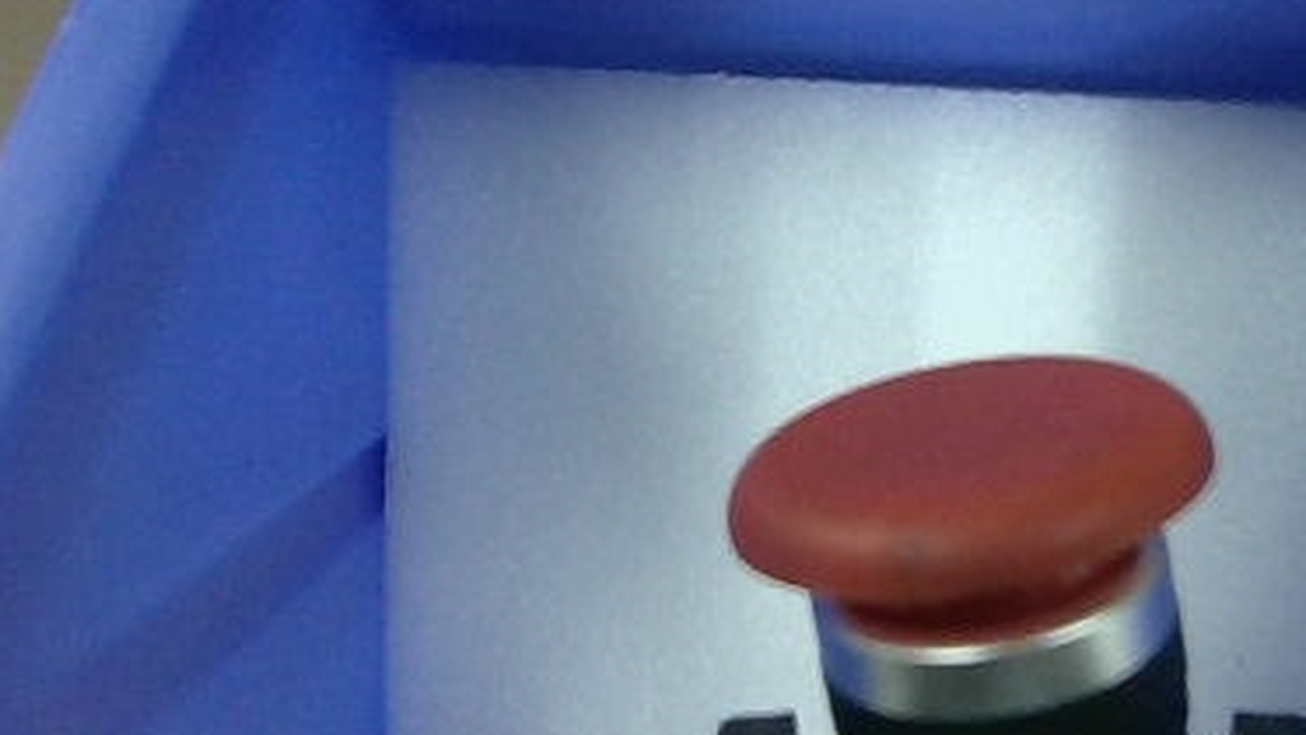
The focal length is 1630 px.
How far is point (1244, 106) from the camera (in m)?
0.224
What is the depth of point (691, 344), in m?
0.227
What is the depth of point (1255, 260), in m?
0.226
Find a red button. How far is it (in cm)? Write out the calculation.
Position in the image: (943, 498)
Edge pixels: (732, 531), (1210, 463)
Apparent size = √((1210 - 732)² + (531 - 463)²) = 483 px
True size ≈ 4.1 cm
Depth = focal length × true size / apparent size = 1630 × 4.1 / 483 = 13.8 cm
